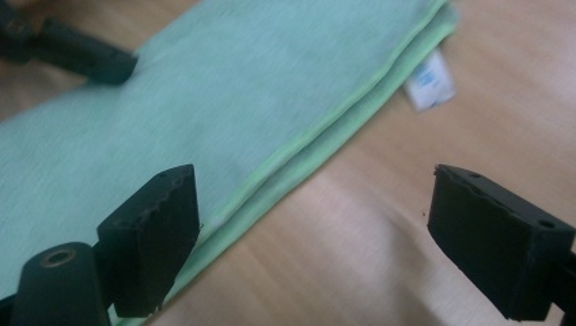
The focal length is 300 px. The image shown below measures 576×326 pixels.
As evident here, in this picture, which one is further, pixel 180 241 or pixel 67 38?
pixel 67 38

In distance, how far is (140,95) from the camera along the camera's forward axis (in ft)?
0.493

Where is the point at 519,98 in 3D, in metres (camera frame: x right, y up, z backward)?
(0.111, 0.031, -0.140)

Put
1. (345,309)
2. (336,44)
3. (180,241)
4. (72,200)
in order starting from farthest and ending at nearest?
(336,44)
(72,200)
(345,309)
(180,241)

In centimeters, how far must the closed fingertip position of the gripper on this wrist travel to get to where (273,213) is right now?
2.5

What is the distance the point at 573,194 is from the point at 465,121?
0.049 m

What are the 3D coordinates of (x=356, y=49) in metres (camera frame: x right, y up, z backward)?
(0.035, 0.057, -0.149)

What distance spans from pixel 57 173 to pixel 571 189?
224mm

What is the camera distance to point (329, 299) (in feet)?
0.357

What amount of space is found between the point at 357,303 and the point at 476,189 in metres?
0.060

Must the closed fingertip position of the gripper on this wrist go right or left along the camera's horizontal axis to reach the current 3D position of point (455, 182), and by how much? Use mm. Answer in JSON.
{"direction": "right", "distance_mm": 37}

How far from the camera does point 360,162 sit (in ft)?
0.435

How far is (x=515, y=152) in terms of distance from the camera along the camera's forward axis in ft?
0.420

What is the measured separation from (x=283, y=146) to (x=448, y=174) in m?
0.069

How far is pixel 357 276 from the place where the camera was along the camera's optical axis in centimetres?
11.1

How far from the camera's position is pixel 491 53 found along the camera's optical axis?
0.155 m

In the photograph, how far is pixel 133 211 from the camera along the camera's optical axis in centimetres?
6.7

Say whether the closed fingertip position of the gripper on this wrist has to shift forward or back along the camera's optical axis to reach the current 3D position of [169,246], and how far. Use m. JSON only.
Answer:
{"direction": "back", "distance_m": 0.038}

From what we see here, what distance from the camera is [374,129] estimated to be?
139 mm

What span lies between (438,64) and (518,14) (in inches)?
2.71

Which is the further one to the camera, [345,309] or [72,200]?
[72,200]

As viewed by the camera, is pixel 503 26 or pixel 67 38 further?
pixel 503 26

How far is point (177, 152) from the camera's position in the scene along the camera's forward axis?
0.444ft

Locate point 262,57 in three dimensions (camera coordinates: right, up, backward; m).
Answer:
(-0.013, 0.055, -0.154)

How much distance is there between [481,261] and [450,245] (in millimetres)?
11

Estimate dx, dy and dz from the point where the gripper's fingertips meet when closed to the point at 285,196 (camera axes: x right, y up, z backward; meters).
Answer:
(-0.009, -0.008, -0.016)

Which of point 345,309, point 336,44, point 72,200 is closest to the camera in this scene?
point 345,309
